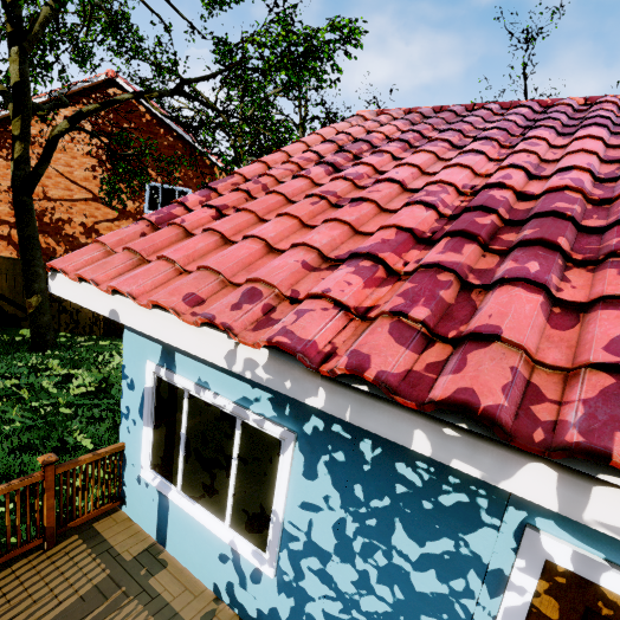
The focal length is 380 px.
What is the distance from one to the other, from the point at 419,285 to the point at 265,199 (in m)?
2.35

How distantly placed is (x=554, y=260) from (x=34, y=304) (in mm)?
12741

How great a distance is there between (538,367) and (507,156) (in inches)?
124

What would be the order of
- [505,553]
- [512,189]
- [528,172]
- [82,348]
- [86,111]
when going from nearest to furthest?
[505,553]
[512,189]
[528,172]
[86,111]
[82,348]

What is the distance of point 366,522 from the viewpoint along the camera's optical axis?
265 cm

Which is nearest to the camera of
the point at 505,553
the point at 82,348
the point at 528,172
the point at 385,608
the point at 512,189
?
the point at 505,553

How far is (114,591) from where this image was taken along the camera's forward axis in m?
3.58

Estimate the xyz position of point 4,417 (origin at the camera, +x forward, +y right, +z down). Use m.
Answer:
(7.98, -6.49, 2.28)

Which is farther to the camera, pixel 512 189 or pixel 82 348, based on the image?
pixel 82 348

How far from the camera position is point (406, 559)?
2488 millimetres

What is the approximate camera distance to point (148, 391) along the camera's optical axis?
405 cm

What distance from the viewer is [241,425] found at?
3345 mm

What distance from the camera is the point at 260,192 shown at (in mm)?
4573

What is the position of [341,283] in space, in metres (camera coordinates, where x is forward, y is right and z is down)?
(2.47, 0.20, -0.17)

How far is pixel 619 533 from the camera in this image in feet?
4.38

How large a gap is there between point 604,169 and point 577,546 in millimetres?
3212

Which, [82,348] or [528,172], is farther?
[82,348]

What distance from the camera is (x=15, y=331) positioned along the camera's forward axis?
12.8 metres

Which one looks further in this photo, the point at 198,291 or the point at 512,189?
the point at 512,189

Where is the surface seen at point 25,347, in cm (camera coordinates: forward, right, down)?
(1136, -850, 114)

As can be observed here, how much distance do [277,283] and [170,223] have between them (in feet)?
6.34

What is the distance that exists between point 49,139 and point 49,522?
10.2 m

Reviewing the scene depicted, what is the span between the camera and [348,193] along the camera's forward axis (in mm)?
4081
